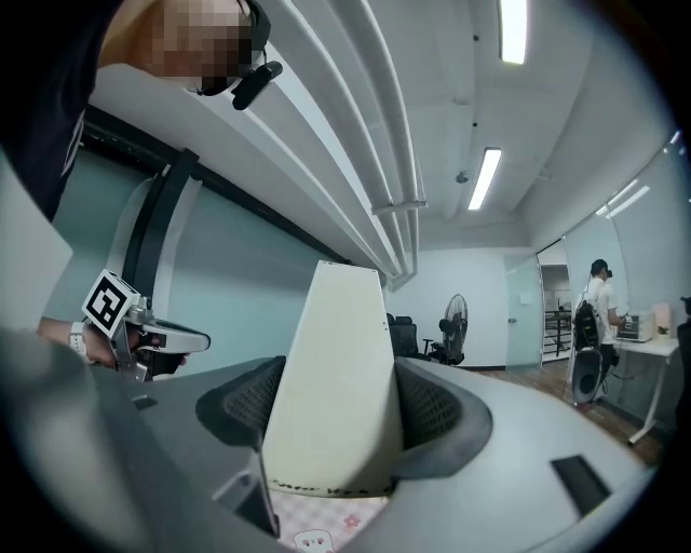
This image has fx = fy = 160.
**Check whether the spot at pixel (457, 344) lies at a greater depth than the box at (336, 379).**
yes

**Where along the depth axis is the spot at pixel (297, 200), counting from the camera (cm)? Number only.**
81.3

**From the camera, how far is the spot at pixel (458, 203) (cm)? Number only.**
258.9

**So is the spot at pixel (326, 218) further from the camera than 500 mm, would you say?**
yes

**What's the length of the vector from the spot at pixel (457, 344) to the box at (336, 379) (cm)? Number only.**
216.6

